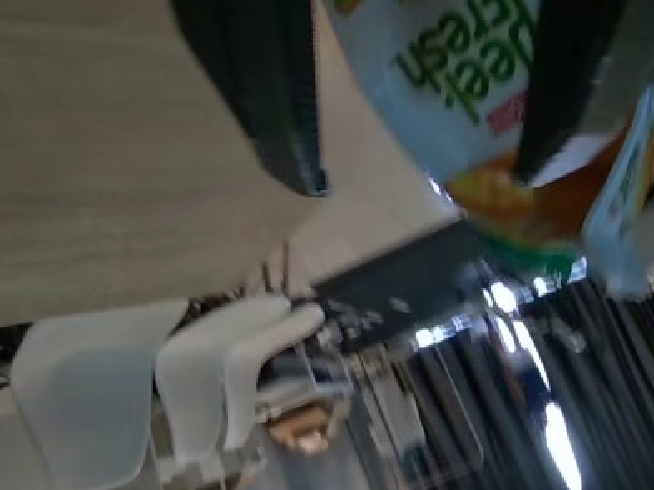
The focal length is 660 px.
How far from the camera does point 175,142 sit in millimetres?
485

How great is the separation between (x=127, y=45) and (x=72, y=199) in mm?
167

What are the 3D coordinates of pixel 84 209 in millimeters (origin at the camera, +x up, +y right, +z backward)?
(27, -188, -525)

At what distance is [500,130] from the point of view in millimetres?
138

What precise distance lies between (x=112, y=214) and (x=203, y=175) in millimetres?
81

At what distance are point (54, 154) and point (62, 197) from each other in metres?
0.060

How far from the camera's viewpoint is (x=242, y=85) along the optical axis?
0.265 ft

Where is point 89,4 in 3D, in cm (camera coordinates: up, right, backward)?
(12.1, -11.9, -34.4)

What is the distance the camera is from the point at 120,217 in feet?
1.835

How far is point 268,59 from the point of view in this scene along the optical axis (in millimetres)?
78

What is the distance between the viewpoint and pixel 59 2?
0.336 metres

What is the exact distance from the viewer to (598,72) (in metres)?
0.077

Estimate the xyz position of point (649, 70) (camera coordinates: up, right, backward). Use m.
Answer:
(0.020, 0.038, -0.077)

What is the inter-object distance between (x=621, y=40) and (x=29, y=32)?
34.1 cm

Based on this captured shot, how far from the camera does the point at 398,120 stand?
6.03 inches

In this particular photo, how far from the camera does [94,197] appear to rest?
51.4cm
